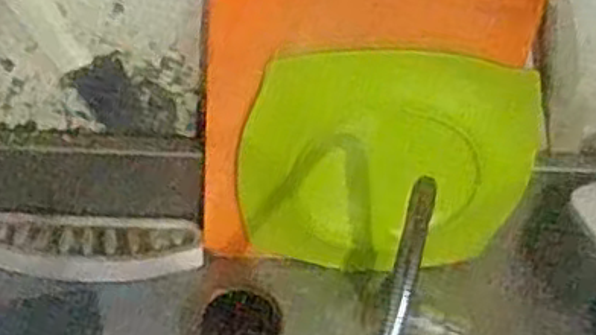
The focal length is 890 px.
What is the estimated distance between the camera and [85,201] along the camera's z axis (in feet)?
2.79

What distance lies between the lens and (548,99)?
2.538 ft

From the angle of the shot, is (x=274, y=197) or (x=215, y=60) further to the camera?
(x=274, y=197)

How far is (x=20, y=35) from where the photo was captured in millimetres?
725

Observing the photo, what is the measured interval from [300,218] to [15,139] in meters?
0.27

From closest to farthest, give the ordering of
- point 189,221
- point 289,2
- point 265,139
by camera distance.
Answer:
point 289,2
point 265,139
point 189,221

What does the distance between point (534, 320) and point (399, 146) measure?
0.24 m

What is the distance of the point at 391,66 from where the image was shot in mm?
730

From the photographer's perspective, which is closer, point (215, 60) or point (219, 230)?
point (215, 60)

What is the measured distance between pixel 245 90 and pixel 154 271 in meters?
0.21

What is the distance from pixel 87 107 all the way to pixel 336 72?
0.742ft

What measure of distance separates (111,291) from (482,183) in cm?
35.2

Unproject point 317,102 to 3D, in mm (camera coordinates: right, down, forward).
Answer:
(16, -54, 743)

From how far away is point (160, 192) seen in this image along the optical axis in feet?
2.78

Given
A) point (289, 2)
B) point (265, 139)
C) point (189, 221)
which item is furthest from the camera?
point (189, 221)

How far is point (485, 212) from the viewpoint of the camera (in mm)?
812

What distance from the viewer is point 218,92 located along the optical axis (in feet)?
2.41

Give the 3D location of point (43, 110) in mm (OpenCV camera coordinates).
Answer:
(-228, -51, 783)

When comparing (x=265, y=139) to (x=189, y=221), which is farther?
(x=189, y=221)

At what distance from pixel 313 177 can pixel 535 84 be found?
20.1cm

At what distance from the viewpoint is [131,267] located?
82.6cm

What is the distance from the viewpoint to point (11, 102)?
2.539 feet

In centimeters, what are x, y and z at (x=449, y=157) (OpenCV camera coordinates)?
(13.0, -0.8, 77.4)
